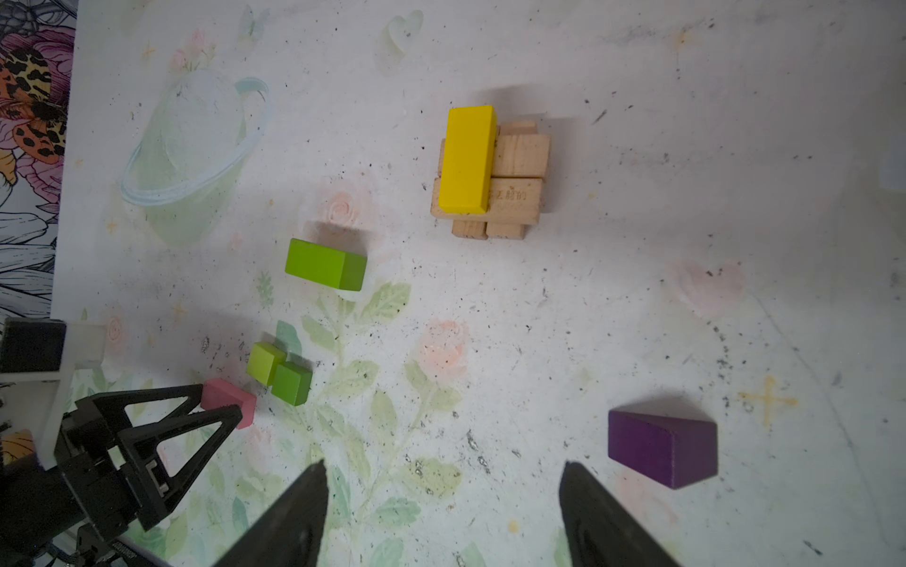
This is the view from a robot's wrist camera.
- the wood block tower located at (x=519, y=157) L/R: right
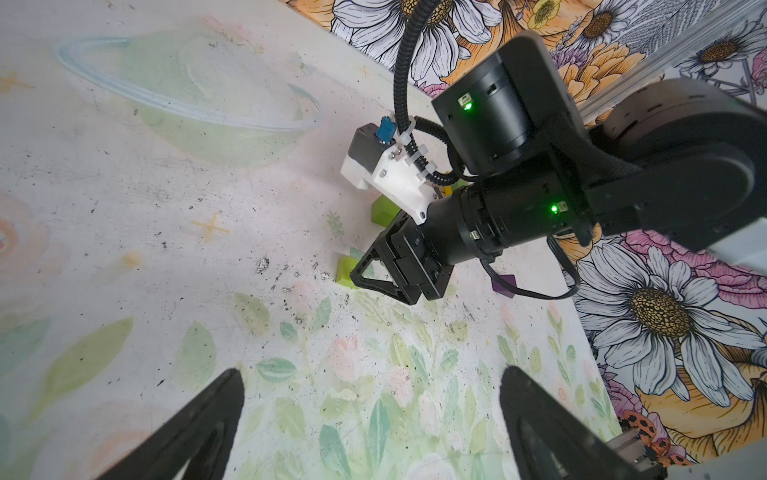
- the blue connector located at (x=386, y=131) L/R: right
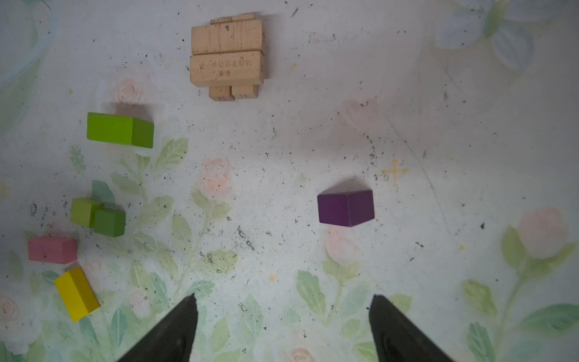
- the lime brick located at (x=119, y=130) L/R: left
